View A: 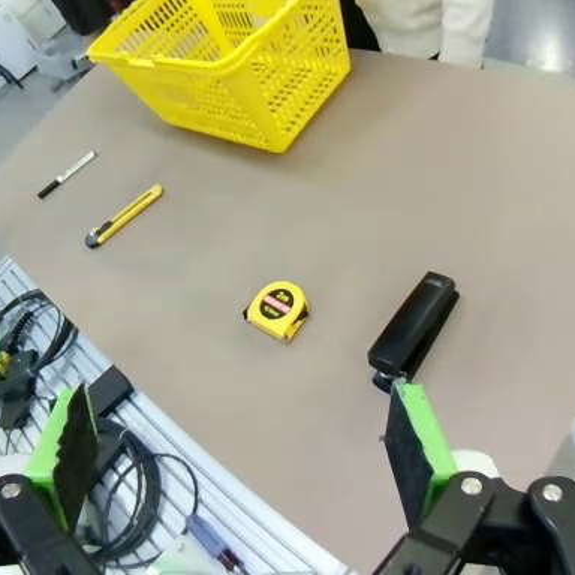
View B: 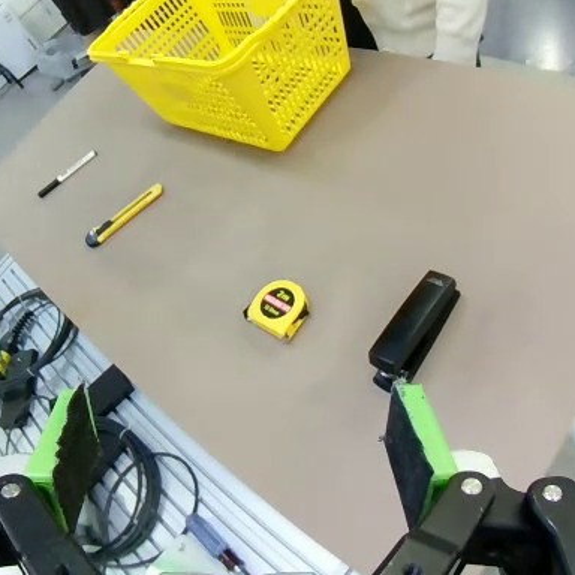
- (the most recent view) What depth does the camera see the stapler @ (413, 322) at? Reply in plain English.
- Roughly 46.4 cm from the viewpoint.
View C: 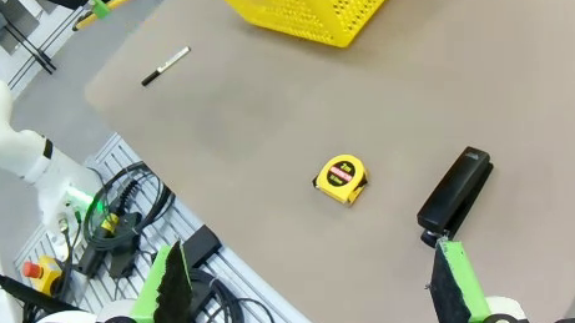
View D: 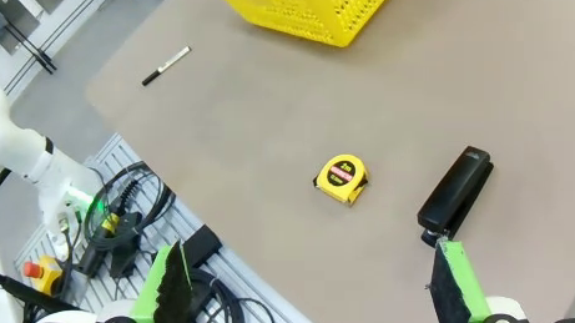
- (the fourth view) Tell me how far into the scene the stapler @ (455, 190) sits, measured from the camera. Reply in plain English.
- Looks like 46.3 cm.
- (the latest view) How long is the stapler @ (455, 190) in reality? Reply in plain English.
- Around 12.2 cm long.
